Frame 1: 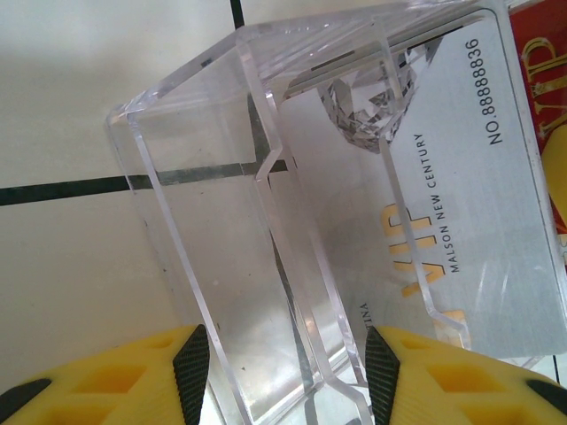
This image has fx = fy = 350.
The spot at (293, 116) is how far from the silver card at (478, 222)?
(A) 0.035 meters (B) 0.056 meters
(B) 0.056 meters
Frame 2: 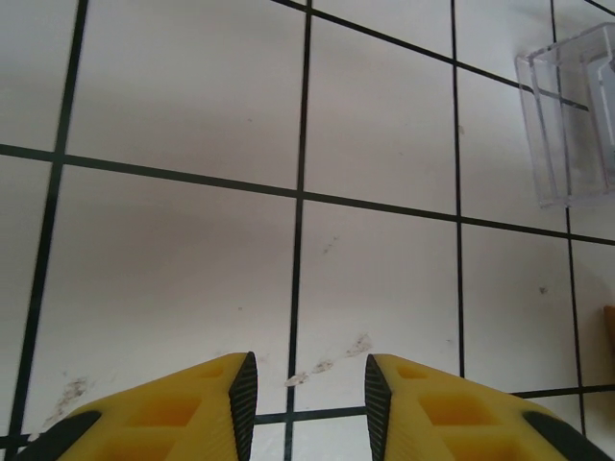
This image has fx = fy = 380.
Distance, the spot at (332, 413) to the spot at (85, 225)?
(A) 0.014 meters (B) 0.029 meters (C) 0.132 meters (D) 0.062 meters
(C) 0.132 meters
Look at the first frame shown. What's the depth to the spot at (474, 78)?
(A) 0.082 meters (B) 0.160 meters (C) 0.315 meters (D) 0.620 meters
(A) 0.082 meters
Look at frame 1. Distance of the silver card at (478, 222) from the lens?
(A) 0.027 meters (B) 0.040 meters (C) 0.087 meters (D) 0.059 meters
(C) 0.087 meters
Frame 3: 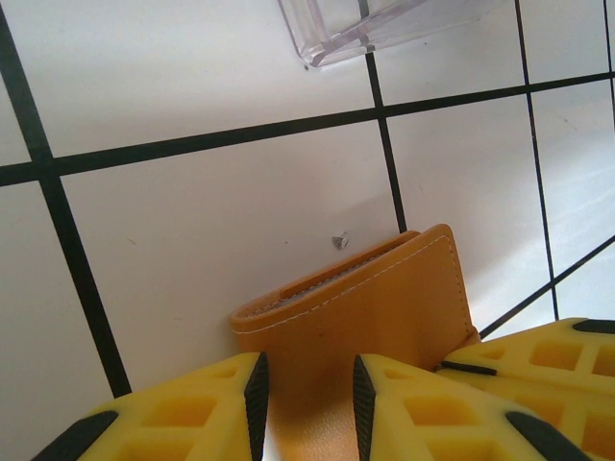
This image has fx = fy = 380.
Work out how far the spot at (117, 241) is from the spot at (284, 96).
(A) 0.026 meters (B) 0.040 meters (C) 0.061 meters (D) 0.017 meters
(C) 0.061 meters
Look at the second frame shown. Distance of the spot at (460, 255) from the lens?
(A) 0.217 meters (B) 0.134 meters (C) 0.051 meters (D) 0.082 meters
(A) 0.217 meters
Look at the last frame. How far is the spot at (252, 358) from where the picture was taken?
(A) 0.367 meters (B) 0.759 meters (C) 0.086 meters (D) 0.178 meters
(C) 0.086 meters
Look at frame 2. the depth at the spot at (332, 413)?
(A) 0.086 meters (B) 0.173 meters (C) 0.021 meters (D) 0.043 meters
(B) 0.173 meters
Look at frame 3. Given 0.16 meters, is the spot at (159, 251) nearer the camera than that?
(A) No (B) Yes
(B) Yes
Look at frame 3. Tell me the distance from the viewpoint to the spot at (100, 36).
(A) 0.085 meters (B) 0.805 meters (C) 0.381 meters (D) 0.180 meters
(A) 0.085 meters
